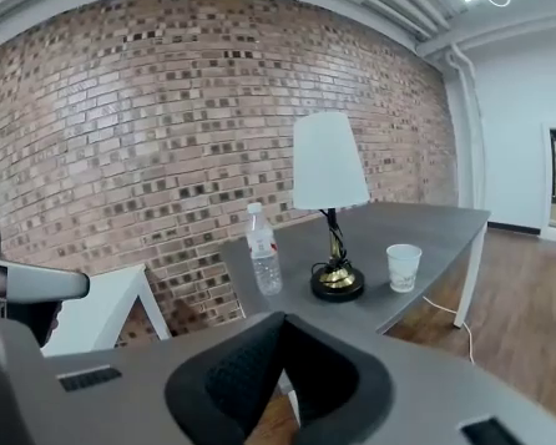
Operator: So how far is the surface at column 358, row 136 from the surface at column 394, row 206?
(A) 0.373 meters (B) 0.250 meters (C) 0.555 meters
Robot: (C)
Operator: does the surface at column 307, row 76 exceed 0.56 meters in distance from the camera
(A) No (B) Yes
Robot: (B)
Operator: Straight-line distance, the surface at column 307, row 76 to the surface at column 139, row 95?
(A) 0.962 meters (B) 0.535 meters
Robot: (A)
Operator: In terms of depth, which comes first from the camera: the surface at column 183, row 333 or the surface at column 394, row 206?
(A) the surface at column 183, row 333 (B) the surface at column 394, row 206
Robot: (A)
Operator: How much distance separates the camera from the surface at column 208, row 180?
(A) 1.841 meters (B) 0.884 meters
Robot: (B)
